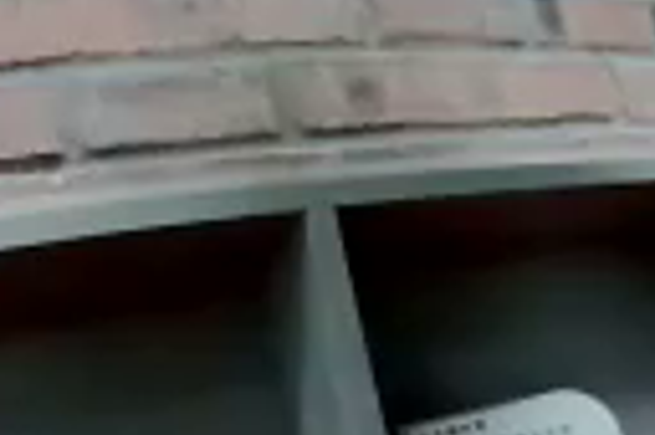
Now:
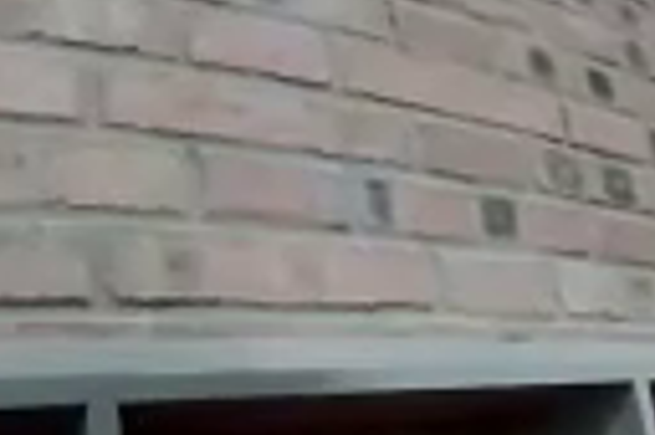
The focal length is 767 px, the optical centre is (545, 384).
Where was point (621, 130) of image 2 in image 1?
out of view
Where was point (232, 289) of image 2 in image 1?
[414, 111]
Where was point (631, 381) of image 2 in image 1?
out of view
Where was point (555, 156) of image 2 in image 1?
out of view
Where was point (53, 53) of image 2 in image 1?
out of view
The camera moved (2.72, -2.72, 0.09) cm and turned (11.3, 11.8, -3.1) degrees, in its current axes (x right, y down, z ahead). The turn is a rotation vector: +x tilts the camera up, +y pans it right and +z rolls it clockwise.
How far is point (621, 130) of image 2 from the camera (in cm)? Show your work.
In image 1: out of view, so can't triangulate
Estimated depth ≈ 79.7 cm
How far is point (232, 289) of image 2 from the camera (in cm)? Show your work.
In image 1: (414, 111)
Lens distortion: too large to triangulate
Estimated depth ≈ 47.5 cm
